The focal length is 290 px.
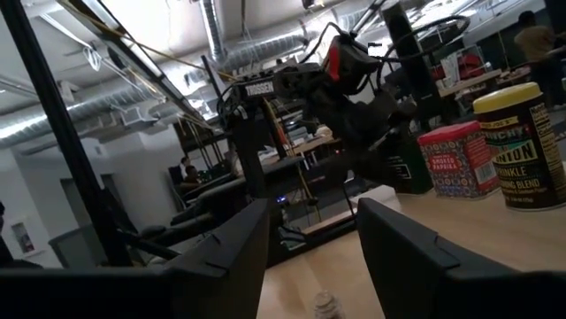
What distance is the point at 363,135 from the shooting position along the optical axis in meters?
0.436

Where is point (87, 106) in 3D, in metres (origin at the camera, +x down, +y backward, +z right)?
(-0.782, -4.152, -2.888)

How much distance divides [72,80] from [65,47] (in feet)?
2.311

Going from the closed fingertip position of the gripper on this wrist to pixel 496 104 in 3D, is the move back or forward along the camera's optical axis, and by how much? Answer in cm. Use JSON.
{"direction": "forward", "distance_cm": 13.8}

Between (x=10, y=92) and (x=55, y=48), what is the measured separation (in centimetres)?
76.2

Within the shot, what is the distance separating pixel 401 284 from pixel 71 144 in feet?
2.408

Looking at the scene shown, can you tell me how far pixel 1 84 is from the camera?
309.3 centimetres

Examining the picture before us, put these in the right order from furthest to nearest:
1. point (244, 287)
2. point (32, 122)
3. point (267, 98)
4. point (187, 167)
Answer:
point (187, 167) → point (32, 122) → point (267, 98) → point (244, 287)

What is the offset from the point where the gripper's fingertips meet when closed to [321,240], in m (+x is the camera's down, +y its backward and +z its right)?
(0.194, -0.658, 0.085)

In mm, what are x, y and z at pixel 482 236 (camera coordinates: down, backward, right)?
(65, -248, 171)

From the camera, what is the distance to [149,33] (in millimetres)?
3297

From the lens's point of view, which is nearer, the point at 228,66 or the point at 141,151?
the point at 228,66

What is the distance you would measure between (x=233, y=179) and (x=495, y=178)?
1.119 metres

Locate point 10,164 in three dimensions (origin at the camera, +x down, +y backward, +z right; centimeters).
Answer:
(4.9, -385.2, -371.6)

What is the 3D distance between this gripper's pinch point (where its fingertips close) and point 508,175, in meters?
0.243

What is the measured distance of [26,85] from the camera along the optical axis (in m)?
3.321

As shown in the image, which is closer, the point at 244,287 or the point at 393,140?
the point at 244,287

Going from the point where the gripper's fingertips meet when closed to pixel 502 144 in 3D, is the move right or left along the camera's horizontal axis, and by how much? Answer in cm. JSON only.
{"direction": "right", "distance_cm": 18.2}

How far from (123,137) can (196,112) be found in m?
1.434

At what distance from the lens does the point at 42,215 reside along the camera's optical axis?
3907 millimetres

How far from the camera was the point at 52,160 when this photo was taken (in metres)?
4.483

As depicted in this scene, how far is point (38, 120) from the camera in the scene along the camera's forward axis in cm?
369.5

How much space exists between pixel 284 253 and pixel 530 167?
1.988 ft

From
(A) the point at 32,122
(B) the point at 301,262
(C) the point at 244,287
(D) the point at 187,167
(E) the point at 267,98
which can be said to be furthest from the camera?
(D) the point at 187,167

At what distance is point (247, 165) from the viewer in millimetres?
721

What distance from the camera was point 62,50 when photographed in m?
3.337

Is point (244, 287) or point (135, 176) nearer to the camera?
point (244, 287)
